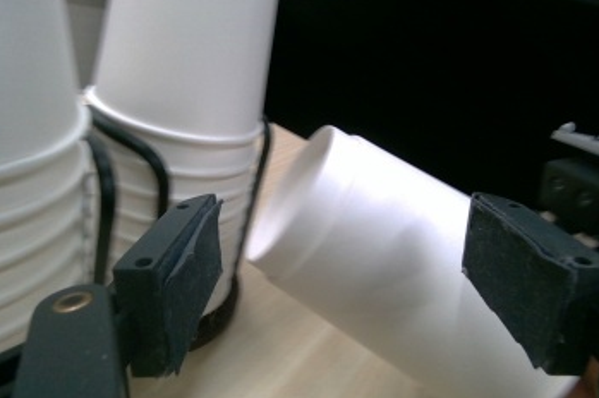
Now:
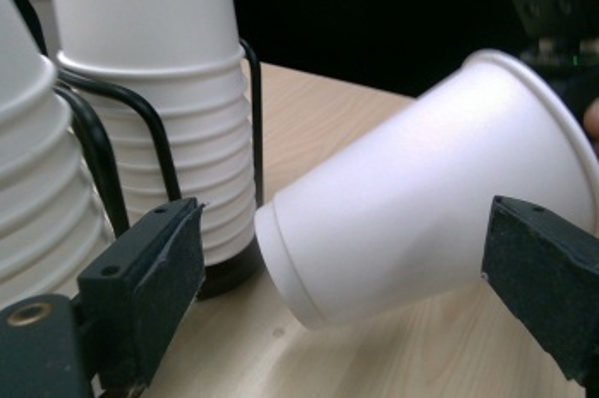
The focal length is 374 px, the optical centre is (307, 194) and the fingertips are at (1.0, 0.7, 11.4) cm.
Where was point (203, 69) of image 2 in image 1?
[220, 140]
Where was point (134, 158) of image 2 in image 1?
[135, 207]
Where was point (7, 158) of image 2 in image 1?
[16, 204]
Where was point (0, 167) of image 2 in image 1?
[6, 212]
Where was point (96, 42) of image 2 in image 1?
[130, 91]
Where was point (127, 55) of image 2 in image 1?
[157, 112]
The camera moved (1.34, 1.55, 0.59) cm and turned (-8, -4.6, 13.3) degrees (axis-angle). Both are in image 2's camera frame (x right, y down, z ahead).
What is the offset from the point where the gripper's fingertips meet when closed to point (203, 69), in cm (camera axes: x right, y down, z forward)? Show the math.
Same point in image 1: (220, 140)
Lens distortion: small
With the camera's turn undone = (220, 140) rotated by (8, 4.6, -13.3) degrees = (233, 106)
Disparity in y = 106 − 69 = 37 px
Pixels from centre = 106 − 194 = -88 px
Depth = (focal length × move down − pixels from centre × move ahead) / disparity = (374 × 1.55 − (-88) × 0.59) / 37 = (579.7 − (-51.92)) / 37 = 631.62 / 37 = 17.1 cm
Right of the camera = (x − centre x) × depth / focal length = (203 − 307) × 17.1 / 374 = -4.8 cm
Down from the camera = (y − centre y) × depth / focal length = (69 − 194) × 17.1 / 374 = -5.7 cm
Offset = (right, down, depth) − fingertips = (-4.8, -5.7, 17.1) − (1.0, 0.7, 11.4) = (-5.8, -6.4, 5.7) cm
Between the fingers? no
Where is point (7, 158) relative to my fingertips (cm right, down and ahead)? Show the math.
Same point in image 1: (16, 204)
Lens distortion: small
With the camera's turn undone = (16, 204) rotated by (8, 4.6, -13.3) degrees = (66, 212)
Disparity in x = 66 − 7 = 59 px
Pixels from centre = 66 − 307 = -241 px
Depth = (focal length × move right − pixels from centre × move ahead) / disparity = (374 × 1.34 − (-241) × 0.59) / 59 = (501.16 − (-142.19)) / 59 = 643.35 / 59 = 10.9 cm
Right of the camera ≈ -8.9 cm
Down from the camera ≈ -1.0 cm
Offset = (right, down, depth) − fingertips = (-8.9, -1.0, 10.9) − (1.0, 0.7, 11.4) = (-9.9, -1.7, -0.5) cm
Between the fingers? no
